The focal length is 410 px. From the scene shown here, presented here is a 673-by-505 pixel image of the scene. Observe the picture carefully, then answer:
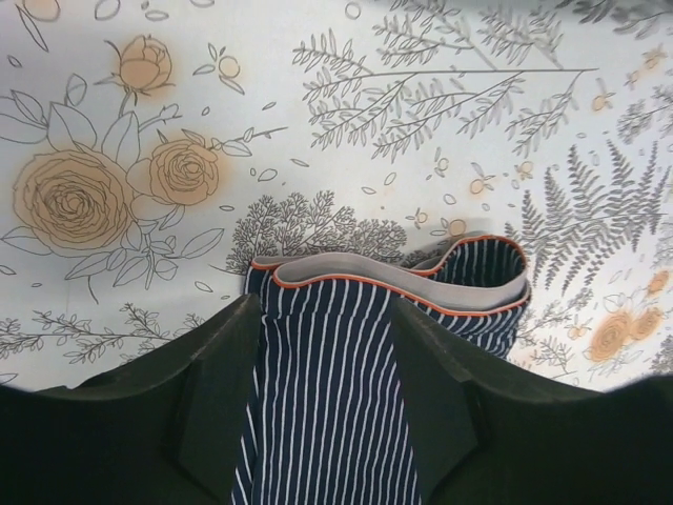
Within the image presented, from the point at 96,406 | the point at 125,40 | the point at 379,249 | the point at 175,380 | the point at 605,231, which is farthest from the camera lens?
the point at 605,231

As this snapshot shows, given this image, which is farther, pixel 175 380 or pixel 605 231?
pixel 605 231

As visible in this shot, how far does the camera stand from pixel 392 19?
0.171 m

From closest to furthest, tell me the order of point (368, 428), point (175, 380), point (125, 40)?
1. point (175, 380)
2. point (125, 40)
3. point (368, 428)

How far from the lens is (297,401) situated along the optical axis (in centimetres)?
21.8

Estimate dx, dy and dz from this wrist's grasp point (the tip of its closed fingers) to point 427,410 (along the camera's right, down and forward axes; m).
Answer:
(0.025, 0.019, -0.052)

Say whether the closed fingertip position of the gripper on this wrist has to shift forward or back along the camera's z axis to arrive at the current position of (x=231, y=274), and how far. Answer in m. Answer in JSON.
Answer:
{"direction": "forward", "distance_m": 0.037}

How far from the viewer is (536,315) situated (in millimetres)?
276

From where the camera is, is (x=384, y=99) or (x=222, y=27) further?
(x=384, y=99)

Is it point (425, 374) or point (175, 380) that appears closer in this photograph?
point (175, 380)

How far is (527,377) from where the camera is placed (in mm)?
78

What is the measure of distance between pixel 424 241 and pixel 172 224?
12.5 cm

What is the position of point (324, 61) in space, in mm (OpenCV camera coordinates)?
(-2, -79, 167)

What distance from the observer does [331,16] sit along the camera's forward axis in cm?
16.2

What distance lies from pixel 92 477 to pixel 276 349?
0.488 ft

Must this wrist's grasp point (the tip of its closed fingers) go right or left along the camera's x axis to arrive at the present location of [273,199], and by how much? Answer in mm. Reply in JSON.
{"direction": "left", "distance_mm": 22}

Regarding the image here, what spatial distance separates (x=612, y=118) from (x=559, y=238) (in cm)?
7.4

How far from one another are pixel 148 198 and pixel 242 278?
53 millimetres

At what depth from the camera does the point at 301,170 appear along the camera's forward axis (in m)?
0.181

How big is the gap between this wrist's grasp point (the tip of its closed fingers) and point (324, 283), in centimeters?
2.8

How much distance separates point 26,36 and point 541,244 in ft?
0.873

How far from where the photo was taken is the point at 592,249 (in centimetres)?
27.3

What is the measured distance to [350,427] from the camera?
23.7 cm

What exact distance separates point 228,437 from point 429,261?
0.145 m

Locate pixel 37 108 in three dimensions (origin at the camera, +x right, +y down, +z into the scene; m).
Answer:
(-0.099, -0.050, 0.139)

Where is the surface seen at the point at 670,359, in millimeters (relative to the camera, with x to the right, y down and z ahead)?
(310, 93, 369)

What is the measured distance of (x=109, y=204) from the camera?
158mm
